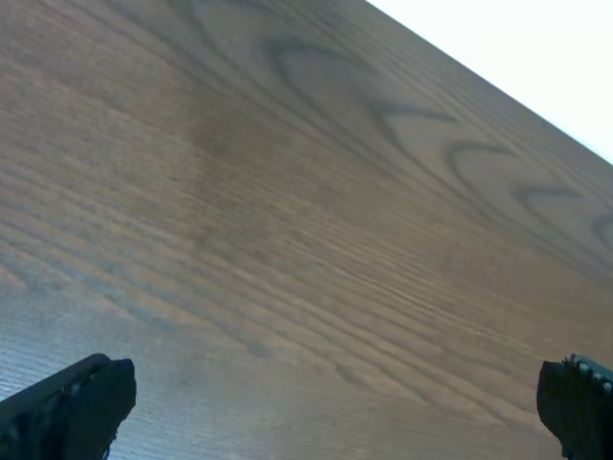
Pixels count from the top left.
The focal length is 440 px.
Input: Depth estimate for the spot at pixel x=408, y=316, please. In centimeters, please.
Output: 41.4
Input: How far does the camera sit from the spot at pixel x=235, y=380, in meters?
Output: 0.353
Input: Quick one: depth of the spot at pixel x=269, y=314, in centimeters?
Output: 36.8
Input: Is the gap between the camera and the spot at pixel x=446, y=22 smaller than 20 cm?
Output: no
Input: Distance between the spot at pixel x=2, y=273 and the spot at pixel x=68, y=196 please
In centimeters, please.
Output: 6.5
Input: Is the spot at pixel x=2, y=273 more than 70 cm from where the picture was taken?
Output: no
